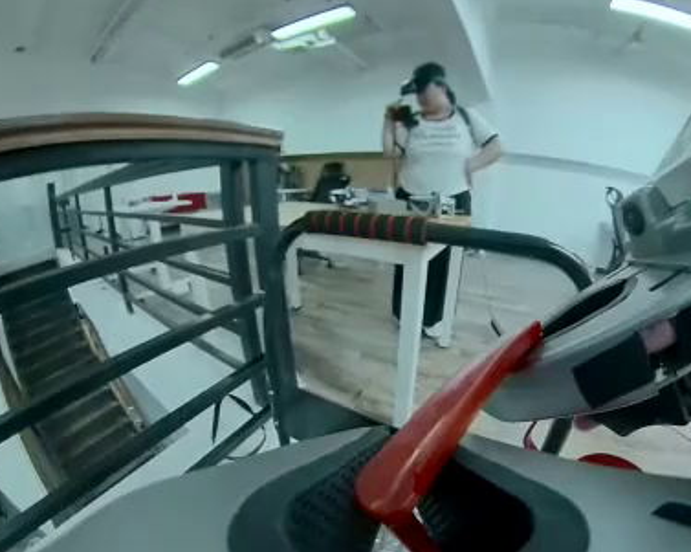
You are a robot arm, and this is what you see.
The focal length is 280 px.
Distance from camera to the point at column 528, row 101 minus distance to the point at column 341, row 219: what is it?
2.45 m
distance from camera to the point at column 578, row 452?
0.73 m
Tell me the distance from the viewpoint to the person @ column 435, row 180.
1.39 m
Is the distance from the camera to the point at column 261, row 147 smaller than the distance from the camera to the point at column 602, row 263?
Yep
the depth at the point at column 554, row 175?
2.98 m
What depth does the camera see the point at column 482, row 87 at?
2.68 m
